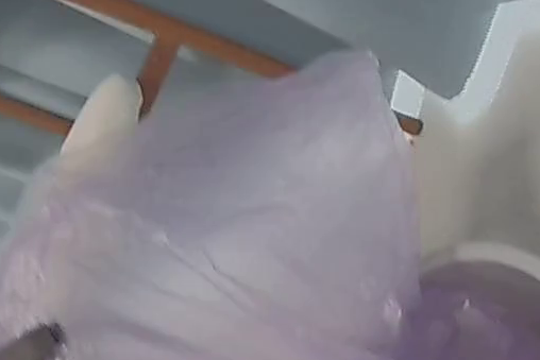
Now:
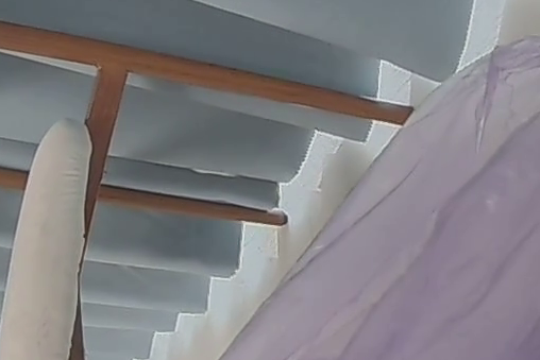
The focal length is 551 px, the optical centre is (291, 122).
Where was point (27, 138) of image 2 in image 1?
[74, 88]
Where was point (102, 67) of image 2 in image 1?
[158, 36]
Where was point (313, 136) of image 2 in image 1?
[328, 129]
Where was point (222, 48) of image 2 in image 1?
[263, 37]
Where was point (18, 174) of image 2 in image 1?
[60, 119]
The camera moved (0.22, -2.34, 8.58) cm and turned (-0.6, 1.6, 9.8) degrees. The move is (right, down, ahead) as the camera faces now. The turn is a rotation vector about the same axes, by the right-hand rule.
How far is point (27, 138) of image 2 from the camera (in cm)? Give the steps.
Same point in image 1: (74, 88)
Lens distortion: too large to triangulate
Depth by eye ≈ 71.5 cm
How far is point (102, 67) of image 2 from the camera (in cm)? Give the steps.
Same point in image 1: (158, 36)
Lens distortion: too large to triangulate
Depth by eye ≈ 53.0 cm
